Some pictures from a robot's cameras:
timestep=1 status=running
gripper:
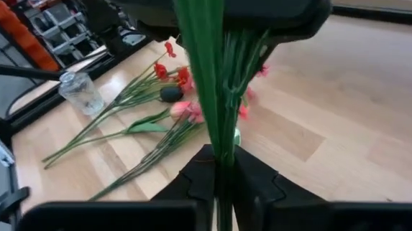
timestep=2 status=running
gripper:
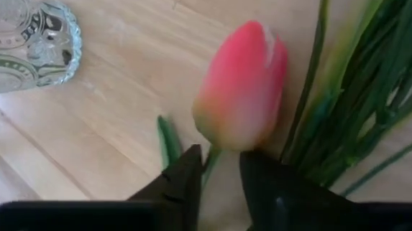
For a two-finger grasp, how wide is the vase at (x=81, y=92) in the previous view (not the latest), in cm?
6.6 cm

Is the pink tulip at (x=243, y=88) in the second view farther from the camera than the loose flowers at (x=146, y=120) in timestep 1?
no

